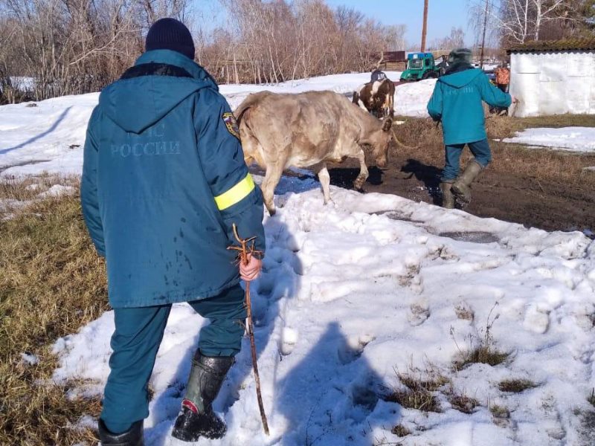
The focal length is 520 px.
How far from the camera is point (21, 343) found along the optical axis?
138 inches

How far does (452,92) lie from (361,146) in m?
2.44

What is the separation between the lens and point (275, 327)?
388cm

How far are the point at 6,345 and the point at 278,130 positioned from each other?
418 cm

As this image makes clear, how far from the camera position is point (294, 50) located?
35.3 m

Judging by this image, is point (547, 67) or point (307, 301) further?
point (547, 67)

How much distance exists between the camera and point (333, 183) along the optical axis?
31.0 feet

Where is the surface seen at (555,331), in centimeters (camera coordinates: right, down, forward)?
(175, 74, 352)

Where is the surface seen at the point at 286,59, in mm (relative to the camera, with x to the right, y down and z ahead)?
(-721, -10919, 34625)

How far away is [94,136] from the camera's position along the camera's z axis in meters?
2.37

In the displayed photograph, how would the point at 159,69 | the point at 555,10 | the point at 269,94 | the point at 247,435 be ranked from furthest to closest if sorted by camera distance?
the point at 555,10
the point at 269,94
the point at 247,435
the point at 159,69

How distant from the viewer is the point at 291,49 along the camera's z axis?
35281mm

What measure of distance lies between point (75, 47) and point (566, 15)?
115ft

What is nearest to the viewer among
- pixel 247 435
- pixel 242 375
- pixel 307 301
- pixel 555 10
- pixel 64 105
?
pixel 247 435

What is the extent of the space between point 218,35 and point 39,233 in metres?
28.1

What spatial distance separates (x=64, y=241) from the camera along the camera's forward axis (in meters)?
5.37

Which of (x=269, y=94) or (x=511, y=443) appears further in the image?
(x=269, y=94)

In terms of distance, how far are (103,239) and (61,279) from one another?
7.27ft

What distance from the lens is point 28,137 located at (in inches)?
576

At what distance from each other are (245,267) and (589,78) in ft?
73.0

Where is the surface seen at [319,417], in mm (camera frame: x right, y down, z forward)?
(122, 1078, 2869)

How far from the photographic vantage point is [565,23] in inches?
1617

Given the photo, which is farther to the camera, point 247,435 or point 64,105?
point 64,105
